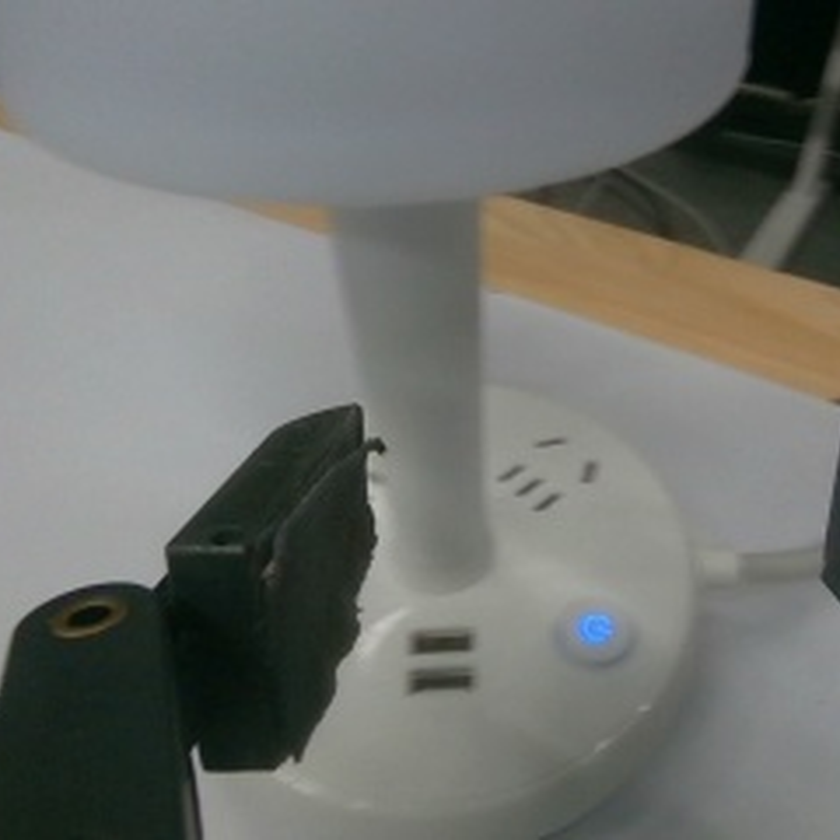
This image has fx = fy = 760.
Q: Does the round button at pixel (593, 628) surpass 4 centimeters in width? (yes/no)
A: no
